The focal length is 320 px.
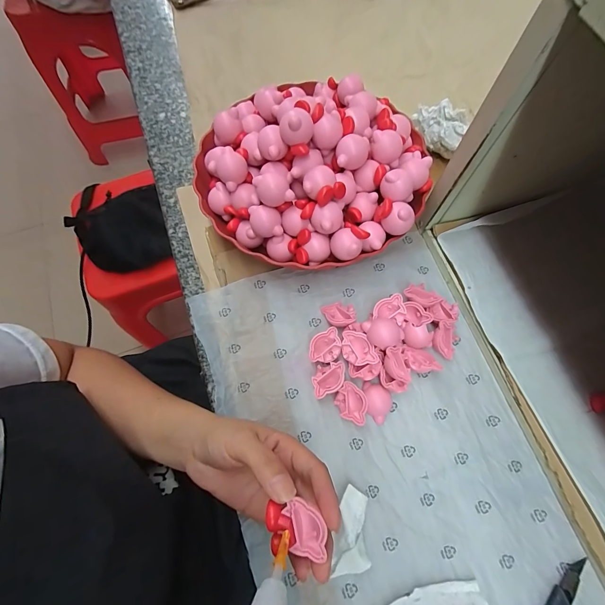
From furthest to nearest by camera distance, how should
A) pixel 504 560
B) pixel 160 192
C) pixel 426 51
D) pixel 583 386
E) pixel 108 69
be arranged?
pixel 108 69 > pixel 426 51 > pixel 160 192 > pixel 583 386 > pixel 504 560

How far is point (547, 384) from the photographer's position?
10.97 inches

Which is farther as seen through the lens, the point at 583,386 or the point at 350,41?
the point at 350,41

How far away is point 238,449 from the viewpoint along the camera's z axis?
210 mm

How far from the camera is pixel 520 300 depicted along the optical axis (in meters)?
0.307

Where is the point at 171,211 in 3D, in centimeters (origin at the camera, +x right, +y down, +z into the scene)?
(-15.6, -10.8, 37.6)

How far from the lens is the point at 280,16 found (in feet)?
1.648

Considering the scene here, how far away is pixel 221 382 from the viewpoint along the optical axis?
0.982 ft

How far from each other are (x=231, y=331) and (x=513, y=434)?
0.273 metres

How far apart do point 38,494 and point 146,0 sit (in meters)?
0.704

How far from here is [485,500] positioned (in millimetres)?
264

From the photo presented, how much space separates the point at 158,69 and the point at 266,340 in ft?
1.456

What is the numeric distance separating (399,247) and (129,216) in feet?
1.732

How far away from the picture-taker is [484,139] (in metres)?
0.228

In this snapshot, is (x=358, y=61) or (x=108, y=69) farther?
(x=108, y=69)

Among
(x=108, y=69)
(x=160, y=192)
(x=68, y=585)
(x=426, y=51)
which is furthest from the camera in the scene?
(x=108, y=69)

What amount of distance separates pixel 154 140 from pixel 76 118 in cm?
119.0

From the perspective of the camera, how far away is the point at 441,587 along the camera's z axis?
243 millimetres

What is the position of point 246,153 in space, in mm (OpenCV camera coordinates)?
(-53, -144, 304)

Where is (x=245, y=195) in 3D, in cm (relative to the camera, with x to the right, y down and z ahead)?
(-5.5, -10.4, 30.5)

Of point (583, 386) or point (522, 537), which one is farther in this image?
point (583, 386)

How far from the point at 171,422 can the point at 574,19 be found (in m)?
0.357

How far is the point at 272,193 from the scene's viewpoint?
0.275m
